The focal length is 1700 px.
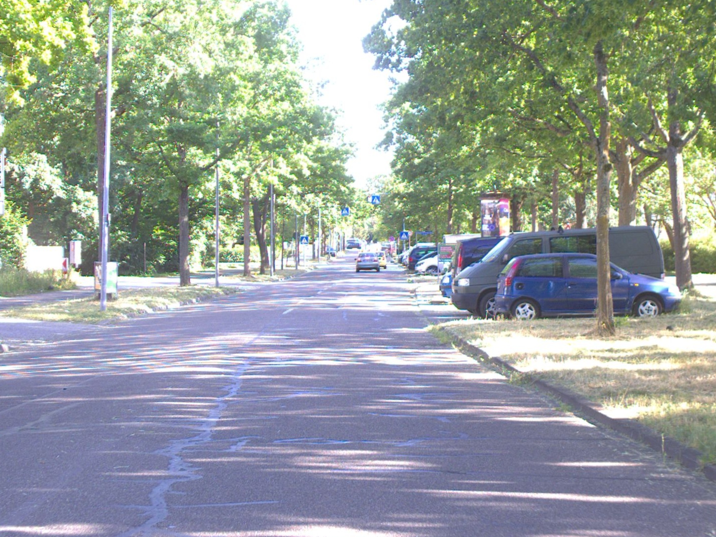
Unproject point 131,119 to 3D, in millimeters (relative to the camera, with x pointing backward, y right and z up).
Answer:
(-54876, -7300, 4769)

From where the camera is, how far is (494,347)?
26009 millimetres

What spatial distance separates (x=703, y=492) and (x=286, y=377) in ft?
33.7

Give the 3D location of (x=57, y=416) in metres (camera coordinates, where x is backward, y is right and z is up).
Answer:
(-16.50, -2.92, -1.42)

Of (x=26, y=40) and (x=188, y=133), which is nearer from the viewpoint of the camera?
(x=26, y=40)

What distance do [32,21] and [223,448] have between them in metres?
17.4

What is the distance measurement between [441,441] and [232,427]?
2139 mm

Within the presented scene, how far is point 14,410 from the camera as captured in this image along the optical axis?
17473 mm

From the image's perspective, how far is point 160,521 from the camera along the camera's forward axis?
9593 mm

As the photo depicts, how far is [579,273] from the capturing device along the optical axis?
34.1m

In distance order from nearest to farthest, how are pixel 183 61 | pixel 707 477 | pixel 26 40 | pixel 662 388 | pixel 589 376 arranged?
pixel 707 477 < pixel 662 388 < pixel 589 376 < pixel 26 40 < pixel 183 61

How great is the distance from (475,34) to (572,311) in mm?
7121

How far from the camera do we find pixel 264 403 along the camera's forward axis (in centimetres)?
1747

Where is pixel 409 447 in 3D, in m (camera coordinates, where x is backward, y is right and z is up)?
(-13.38, 0.40, -1.40)

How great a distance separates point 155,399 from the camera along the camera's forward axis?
1792 cm

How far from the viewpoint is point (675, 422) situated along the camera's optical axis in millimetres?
14552

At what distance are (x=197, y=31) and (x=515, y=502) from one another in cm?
3845

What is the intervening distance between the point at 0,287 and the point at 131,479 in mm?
46893

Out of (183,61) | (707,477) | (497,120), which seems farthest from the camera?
(497,120)

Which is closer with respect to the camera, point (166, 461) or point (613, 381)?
point (166, 461)

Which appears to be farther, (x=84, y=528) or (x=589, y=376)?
(x=589, y=376)

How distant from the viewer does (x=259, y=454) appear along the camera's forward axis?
42.0 feet

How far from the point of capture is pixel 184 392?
733 inches
